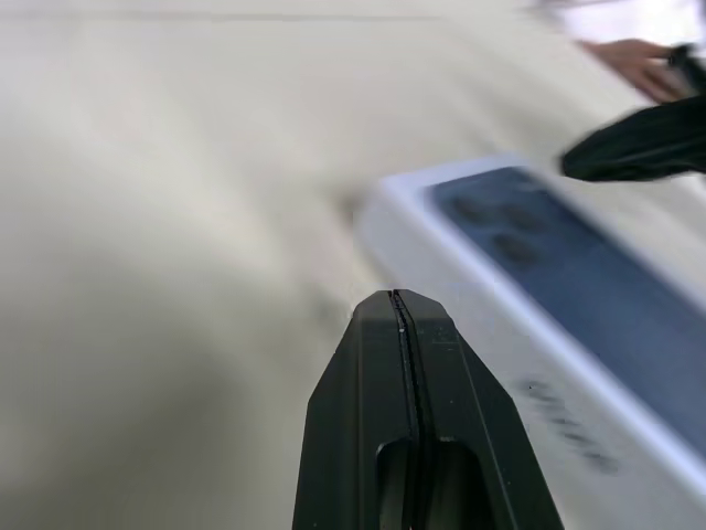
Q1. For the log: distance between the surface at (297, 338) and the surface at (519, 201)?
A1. 9.0 cm.

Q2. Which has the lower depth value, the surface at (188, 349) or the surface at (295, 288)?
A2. The surface at (188, 349).

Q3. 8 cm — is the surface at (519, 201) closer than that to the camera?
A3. No.

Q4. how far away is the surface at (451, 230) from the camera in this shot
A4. 12.1 cm.

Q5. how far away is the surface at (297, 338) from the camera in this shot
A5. 10.9 cm.

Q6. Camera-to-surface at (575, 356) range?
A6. 10.2 cm.

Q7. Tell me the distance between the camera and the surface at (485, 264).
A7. 11.6 cm.

